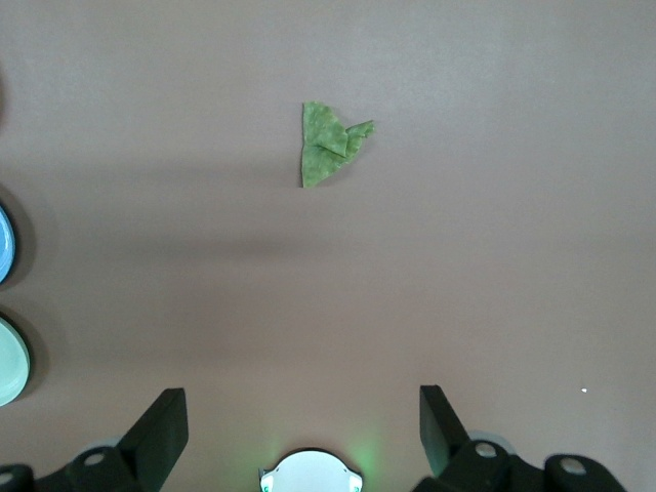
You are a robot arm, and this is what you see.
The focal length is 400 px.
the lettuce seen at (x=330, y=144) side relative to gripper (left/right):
right
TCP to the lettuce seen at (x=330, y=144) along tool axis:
39.7 centimeters
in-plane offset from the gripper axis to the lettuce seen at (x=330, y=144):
right by 1.5 centimeters / up by 15.6 centimeters
